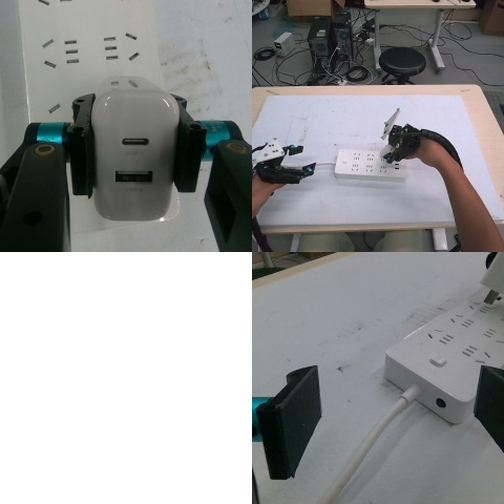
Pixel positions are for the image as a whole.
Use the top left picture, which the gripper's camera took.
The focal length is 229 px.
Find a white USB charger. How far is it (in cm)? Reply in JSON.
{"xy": [133, 152], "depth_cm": 8.9}
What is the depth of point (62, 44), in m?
0.144
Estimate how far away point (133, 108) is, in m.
0.084
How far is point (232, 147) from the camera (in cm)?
7.6
